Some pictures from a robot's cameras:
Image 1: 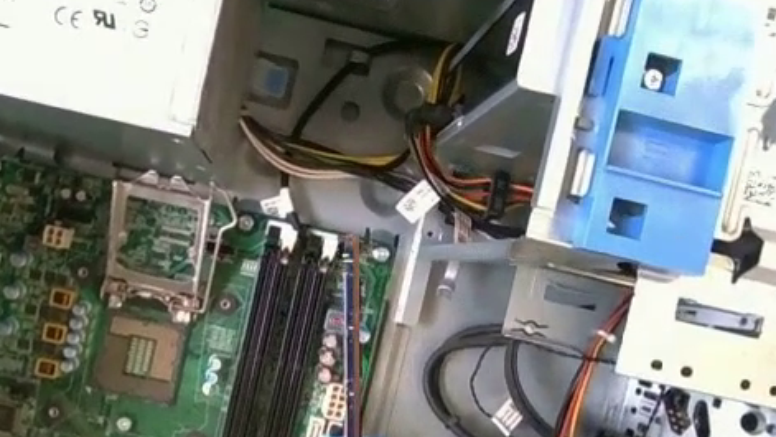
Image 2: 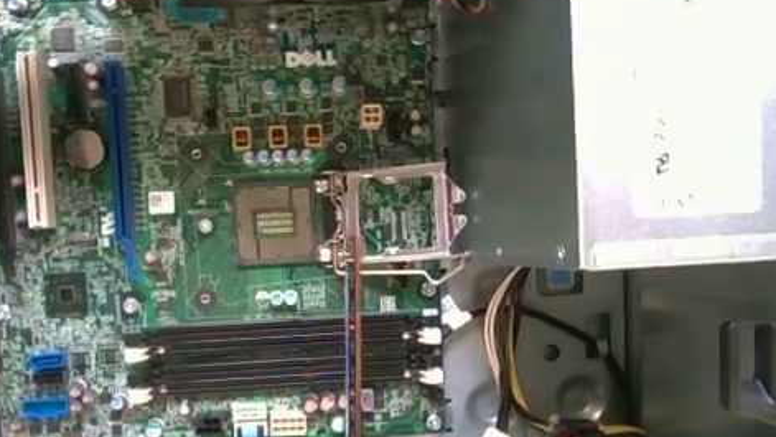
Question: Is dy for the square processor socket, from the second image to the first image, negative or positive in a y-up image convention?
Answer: negative

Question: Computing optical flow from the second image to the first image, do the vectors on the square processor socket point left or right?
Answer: left

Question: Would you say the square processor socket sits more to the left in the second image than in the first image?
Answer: no

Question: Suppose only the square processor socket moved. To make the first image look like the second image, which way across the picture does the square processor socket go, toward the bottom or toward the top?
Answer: toward the top

